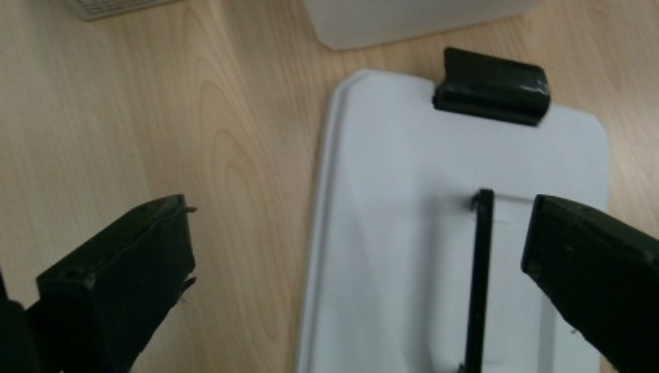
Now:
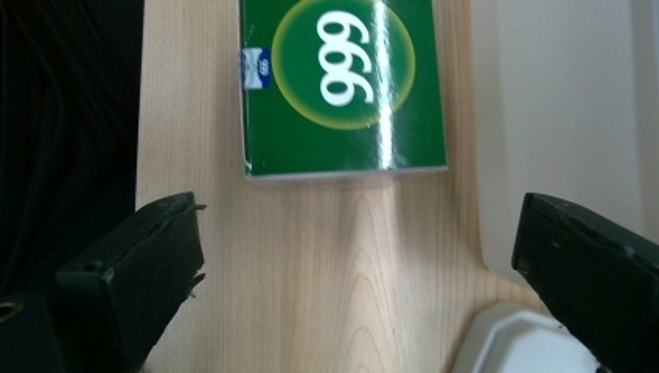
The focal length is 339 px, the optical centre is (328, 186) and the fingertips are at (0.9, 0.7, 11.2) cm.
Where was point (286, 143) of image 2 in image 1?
out of view
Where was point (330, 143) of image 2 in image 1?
out of view
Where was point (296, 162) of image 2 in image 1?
out of view
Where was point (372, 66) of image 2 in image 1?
out of view
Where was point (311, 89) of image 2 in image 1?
out of view
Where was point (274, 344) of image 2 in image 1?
[136, 164]
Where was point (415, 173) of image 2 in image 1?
out of view
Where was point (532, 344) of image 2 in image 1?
[367, 86]
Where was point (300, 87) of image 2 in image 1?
out of view
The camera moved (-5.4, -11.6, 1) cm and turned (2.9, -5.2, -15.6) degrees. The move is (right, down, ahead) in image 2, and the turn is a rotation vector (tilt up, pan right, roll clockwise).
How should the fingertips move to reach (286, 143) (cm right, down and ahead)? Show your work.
Same point in image 1: out of view, so can't triangulate
Depth by eye ≈ 12.2 cm
Right of the camera = (x - centre x) × depth / focal length = (286 - 328) × 12.2 / 339 = -1.5 cm
Down from the camera = (y - centre y) × depth / focal length = (143 - 186) × 12.2 / 339 = -1.5 cm
Offset = (right, down, depth) - fingertips = (-1.5, -1.5, 12.2) - (0.9, 0.7, 11.2) = (-2.4, -2.2, 1.0) cm
Between the fingers? no
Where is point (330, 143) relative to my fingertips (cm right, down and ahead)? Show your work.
Same point in image 1: out of view, so can't triangulate
Depth by eye ≈ 12.2 cm
Right of the camera = (x - centre x) × depth / focal length = (330 - 328) × 12.2 / 339 = 0.1 cm
Down from the camera = (y - centre y) × depth / focal length = (143 - 186) × 12.2 / 339 = -1.5 cm
Offset = (right, down, depth) - fingertips = (0.1, -1.5, 12.2) - (0.9, 0.7, 11.2) = (-0.8, -2.2, 1.0) cm
Between the fingers? no
